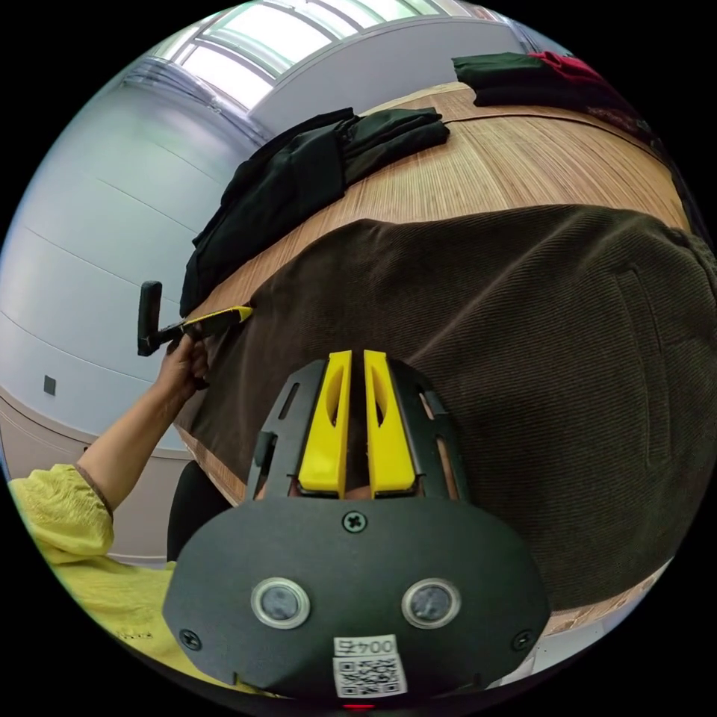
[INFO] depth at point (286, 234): 0.400 meters.
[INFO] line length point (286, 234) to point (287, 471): 0.492 meters.
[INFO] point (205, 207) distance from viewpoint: 1.049 meters.
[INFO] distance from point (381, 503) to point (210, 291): 0.860 meters.
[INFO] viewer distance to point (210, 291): 0.627 meters.
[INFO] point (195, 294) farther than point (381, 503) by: 0.572 meters.
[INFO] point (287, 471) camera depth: 0.062 meters.
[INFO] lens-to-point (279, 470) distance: 0.063 meters.
